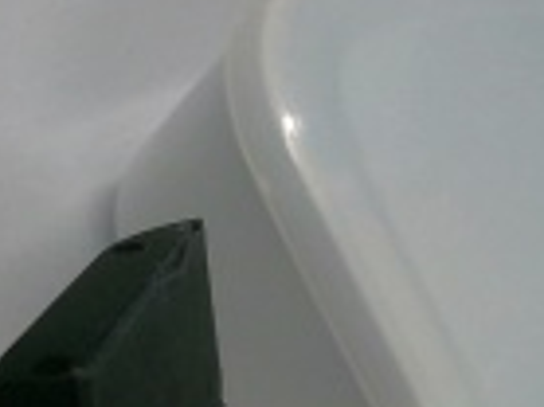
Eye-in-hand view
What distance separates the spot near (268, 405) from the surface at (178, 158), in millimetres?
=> 45 mm
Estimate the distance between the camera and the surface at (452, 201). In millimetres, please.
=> 136 mm
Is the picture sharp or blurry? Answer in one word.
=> Blurry
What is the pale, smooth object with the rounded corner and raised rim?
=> It looks like a white plastic container, possibly with a lid on it.
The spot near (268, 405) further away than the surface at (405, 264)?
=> Yep
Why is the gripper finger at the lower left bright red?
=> The gripper finger isn't red; it is a dark, nearly black colour.
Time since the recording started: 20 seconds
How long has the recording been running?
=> The recording has been running for 20 seconds.
